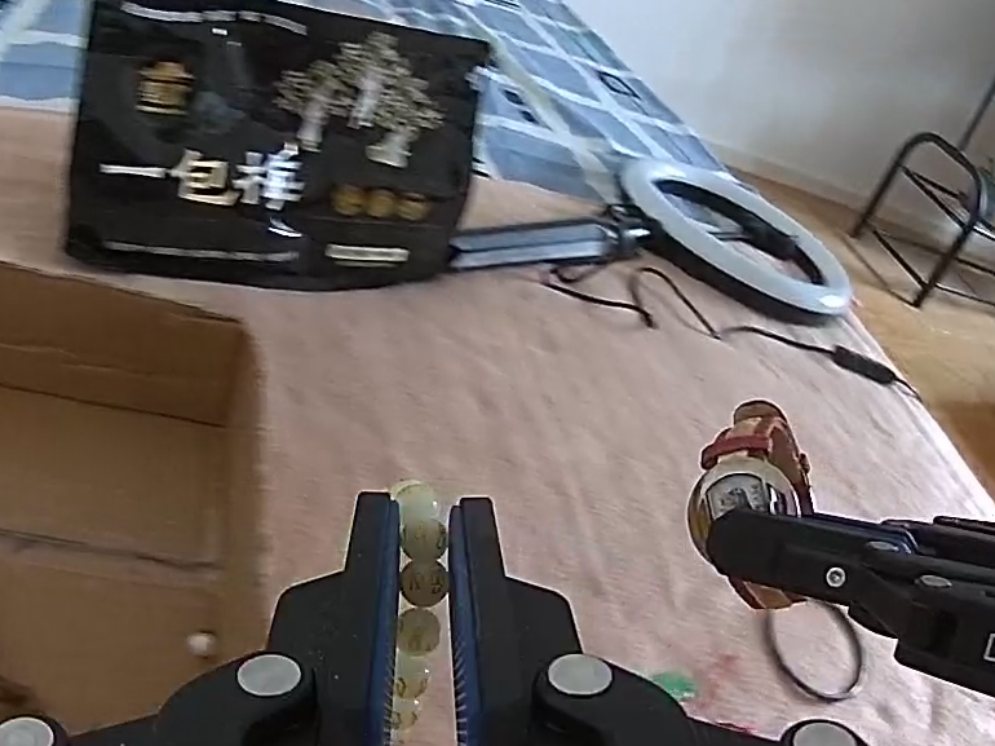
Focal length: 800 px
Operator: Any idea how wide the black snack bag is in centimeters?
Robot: 15.5
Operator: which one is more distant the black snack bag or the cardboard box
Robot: black snack bag
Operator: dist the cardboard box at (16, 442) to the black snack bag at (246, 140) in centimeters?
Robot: 20.2
